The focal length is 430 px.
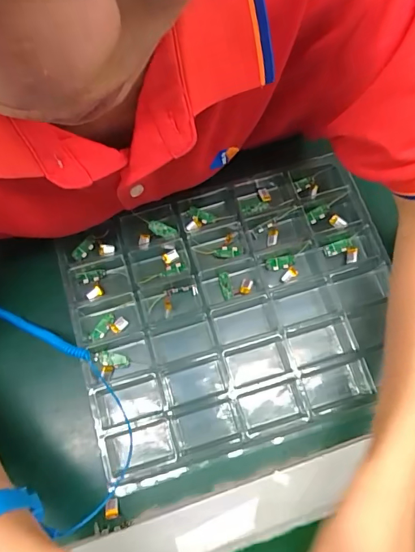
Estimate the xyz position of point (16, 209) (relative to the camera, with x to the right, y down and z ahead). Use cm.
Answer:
(-13.4, -4.7, 30.2)

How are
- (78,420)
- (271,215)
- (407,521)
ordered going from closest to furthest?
(407,521) < (78,420) < (271,215)

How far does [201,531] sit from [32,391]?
185mm

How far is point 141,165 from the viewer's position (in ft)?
0.901

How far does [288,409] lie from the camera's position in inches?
14.88

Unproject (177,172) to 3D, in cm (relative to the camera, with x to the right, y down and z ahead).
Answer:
(-2.4, -8.2, 34.0)

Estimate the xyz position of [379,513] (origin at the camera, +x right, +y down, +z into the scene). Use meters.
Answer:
(0.107, 0.147, 0.265)

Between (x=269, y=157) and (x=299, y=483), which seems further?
(x=269, y=157)

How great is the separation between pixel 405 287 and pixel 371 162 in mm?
96

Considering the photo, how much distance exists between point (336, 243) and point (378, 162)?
0.421 ft

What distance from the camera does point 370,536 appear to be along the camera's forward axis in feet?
0.860

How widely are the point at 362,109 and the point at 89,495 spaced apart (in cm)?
36.5

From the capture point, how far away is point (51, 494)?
350 millimetres

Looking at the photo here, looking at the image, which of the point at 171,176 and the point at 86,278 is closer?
the point at 171,176

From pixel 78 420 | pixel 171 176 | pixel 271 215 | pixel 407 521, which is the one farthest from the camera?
pixel 271 215

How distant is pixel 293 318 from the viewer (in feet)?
1.319

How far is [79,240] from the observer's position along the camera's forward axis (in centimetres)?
41.1

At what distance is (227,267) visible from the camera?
411 mm

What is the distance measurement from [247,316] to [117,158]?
0.641 feet

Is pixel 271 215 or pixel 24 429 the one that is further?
pixel 271 215

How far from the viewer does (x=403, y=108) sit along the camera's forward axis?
27.1 centimetres

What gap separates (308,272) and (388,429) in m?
0.167

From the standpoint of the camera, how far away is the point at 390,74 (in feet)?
0.861
